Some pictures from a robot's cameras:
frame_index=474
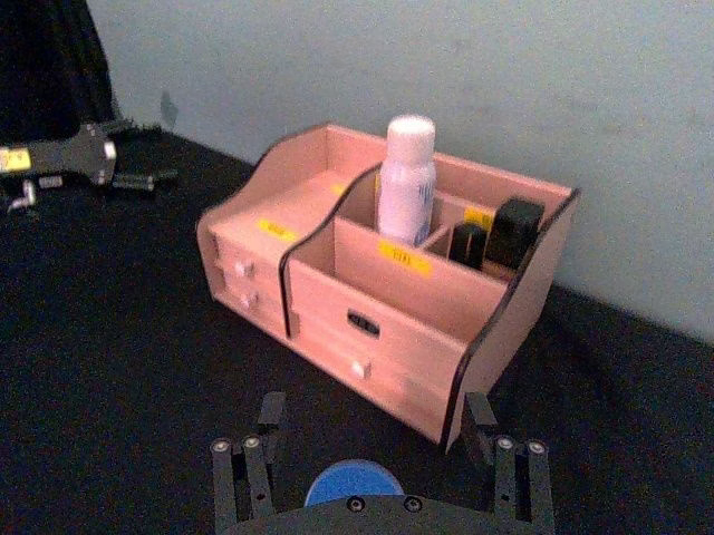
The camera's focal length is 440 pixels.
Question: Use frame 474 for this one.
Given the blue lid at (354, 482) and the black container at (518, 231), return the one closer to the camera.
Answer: the blue lid

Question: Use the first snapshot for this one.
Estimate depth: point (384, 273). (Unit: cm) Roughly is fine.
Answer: around 37 centimeters

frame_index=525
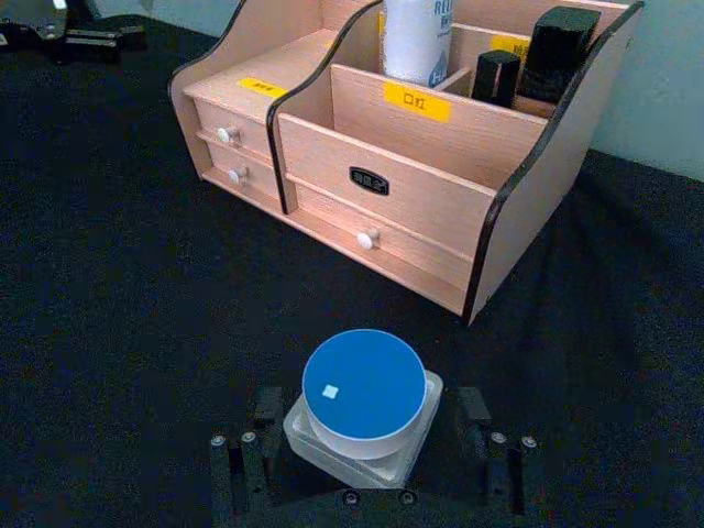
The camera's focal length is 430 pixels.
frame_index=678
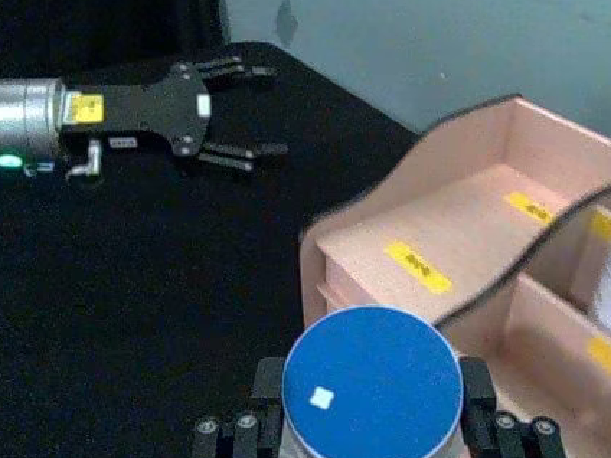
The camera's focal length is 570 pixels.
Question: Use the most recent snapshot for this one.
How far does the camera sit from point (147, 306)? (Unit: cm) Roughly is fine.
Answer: around 44 centimeters

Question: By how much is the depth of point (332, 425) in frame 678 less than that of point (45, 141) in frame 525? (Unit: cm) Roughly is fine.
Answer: 32 centimeters

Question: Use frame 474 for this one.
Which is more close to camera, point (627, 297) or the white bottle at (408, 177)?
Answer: the white bottle at (408, 177)

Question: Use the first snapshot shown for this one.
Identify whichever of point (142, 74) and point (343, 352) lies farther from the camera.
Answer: point (142, 74)

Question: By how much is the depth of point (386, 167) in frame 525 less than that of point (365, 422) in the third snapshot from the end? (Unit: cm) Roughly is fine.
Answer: 8 centimeters

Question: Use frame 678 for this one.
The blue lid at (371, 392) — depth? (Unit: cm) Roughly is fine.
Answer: around 15 centimeters

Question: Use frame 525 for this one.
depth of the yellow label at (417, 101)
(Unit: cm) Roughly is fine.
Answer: around 28 centimeters

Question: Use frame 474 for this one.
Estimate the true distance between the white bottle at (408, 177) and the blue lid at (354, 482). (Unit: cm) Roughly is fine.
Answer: around 21 centimeters

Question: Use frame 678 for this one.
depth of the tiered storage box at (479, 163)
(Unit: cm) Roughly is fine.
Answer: around 41 centimeters

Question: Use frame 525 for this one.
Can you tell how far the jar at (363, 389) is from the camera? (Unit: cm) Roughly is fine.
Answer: around 18 centimeters

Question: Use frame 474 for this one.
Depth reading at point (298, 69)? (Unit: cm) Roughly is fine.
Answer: around 59 centimeters

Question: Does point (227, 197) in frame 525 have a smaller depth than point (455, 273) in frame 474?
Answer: no

